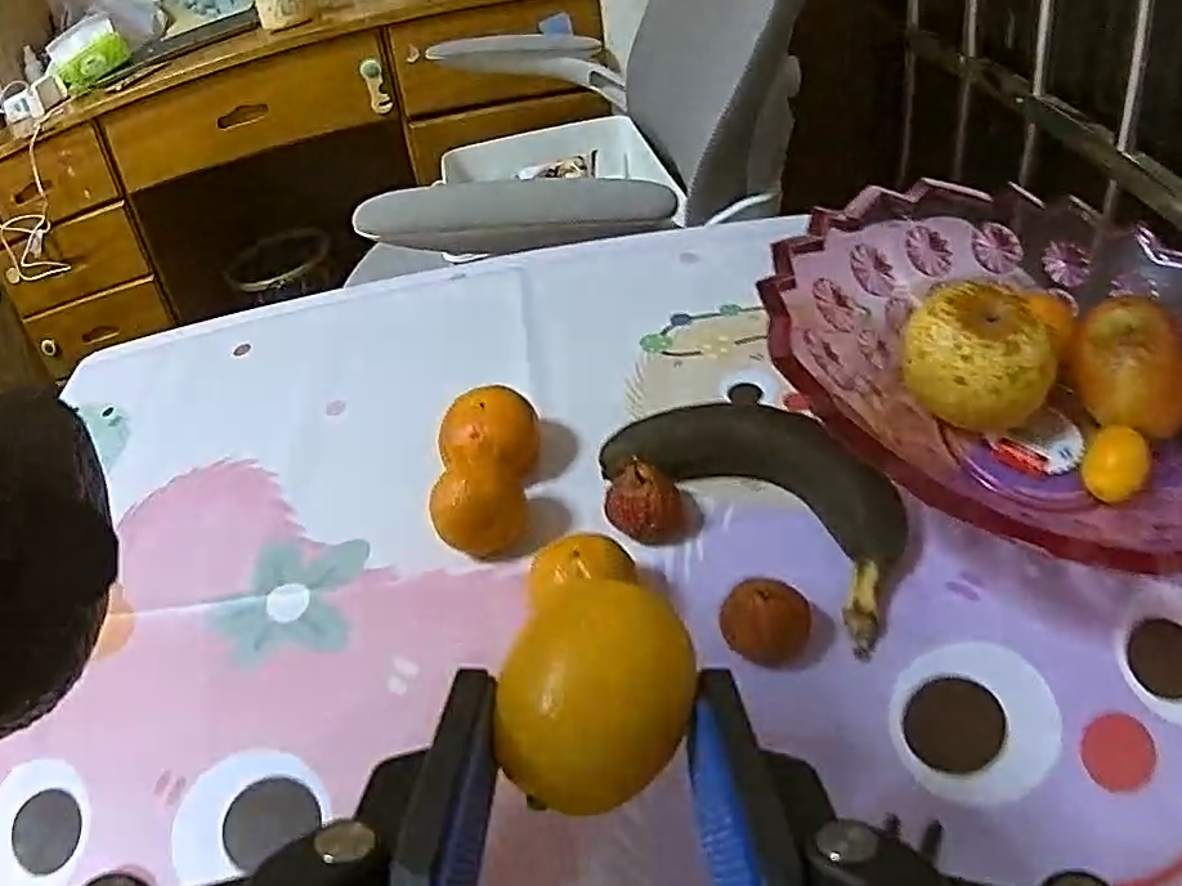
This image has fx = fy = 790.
Suppose the frame gets spun around a half turn. Would the blackened banana then be to the right or left of the yellow-orange citrus fruit at (x=596, y=696)?
=> left
If the image were rotated 180 degrees, which side of the avocado would the blackened banana be on, left or right?
=> left
If I tell you to grab whichever is farther right in the image, which do you take, the yellow-orange citrus fruit at (x=596, y=696) or the avocado?
=> the yellow-orange citrus fruit
